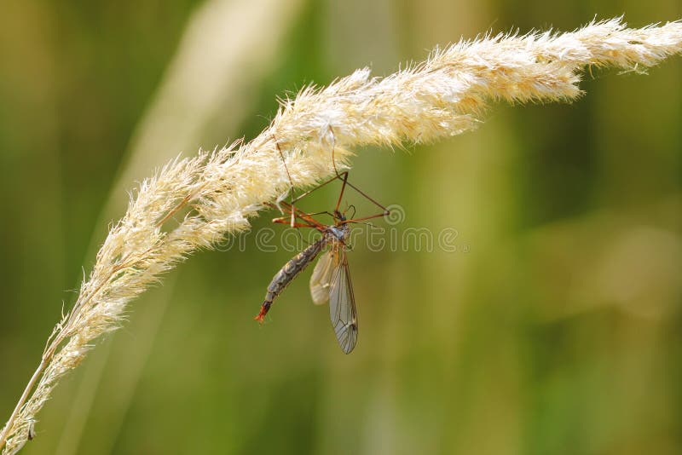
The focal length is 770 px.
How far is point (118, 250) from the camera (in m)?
0.07
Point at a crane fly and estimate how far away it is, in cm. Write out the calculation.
Location: (326, 265)
Edge pixels: (320, 185), (343, 352)
Size in the image = √((343 - 320)² + (352 - 185)²) = 169 px
True size ≈ 2.2 cm
Distance = focal length × true size / size in the image = 770 × 2.2 / 169 = 10.0 cm
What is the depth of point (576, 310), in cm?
10.9
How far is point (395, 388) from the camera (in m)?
0.10
